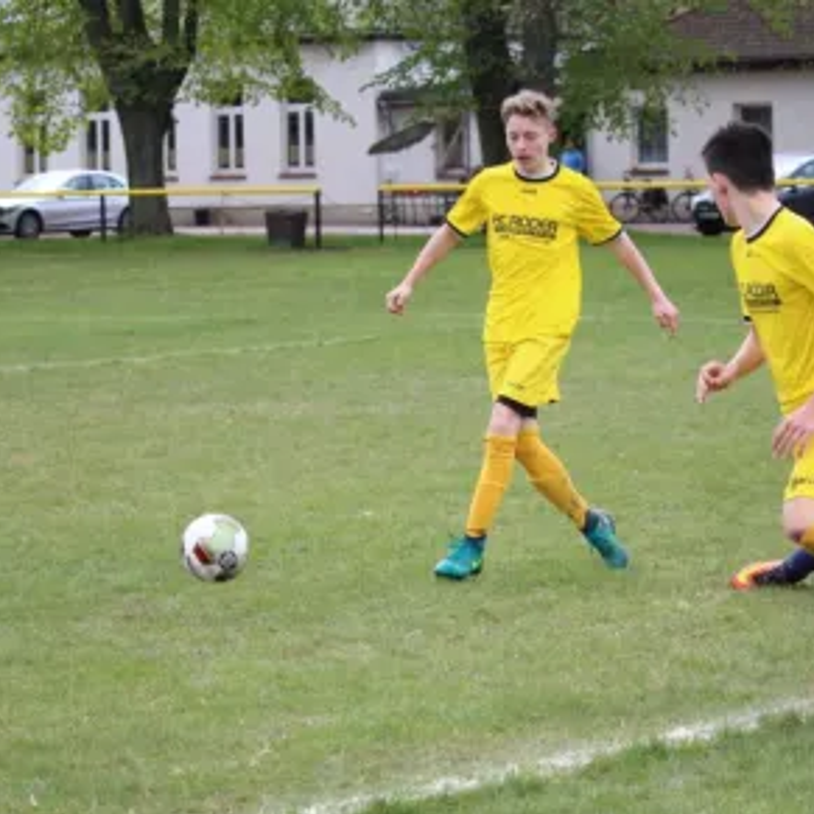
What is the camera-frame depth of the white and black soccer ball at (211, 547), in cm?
1097.7
